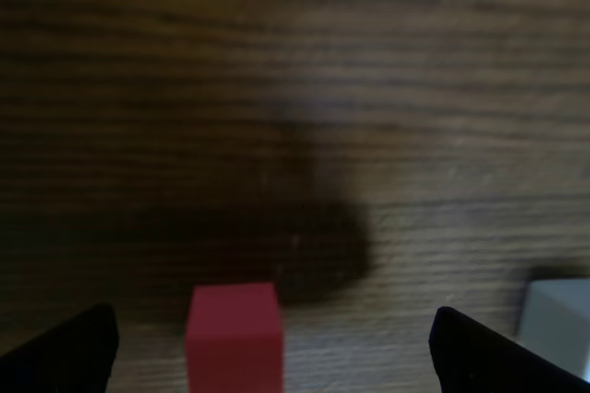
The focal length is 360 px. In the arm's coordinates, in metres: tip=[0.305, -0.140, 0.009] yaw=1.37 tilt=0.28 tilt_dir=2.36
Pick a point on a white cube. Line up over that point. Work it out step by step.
White cube: pixel (575, 310)
Spot straight below the gripper: (270, 328)
Gap right in the image ≈ 0.098 m
Gap up in the image ≈ -0.004 m
Image right, in the arm's axes = (cos(yaw), sin(yaw)) = (cos(1.37), sin(1.37)) = (0.199, 0.980)
Image up, in the arm's axes = (-sin(yaw), cos(yaw)) = (-0.980, 0.199)
Move = gap right · image right + gap up · image up = 0.098 · (0.199, 0.980) + (-0.004) · (-0.980, 0.199) = (0.023, 0.095) m
New position = tip + move = (0.305, -0.140) + (0.023, 0.095) = (0.328, -0.045) m
Length of the move = √(0.023² + 0.095²) = 0.098 m
Lined up to begin with (within 0.02 m)? 0.098 ≥ 0.02, so no
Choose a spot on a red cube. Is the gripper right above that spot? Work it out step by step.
Red cube: pixel (235, 340)
Spot straight below the gripper: (270, 328)
Gap right in the image ≈ -0.010 m
Gap up in the image ≈ 0.002 m
Image right, in the arm's axes = (cos(yaw), sin(yaw)) = (cos(1.37), sin(1.37)) = (0.199, 0.980)
Image up, in the arm's axes = (-sin(yaw), cos(yaw)) = (-0.980, 0.199)
Move = gap right · image right + gap up · image up = -0.010 · (0.199, 0.980) + 0.002 · (-0.980, 0.199) = (-0.004, -0.009) m
New position = tip + move = (0.305, -0.140) + (-0.004, -0.009) = (0.301, -0.149) m
Length of the move = √((-0.004)² + (-0.009)²) = 0.010 m
Lined up (within 0.02 m)? 0.010 < 0.02, so yes
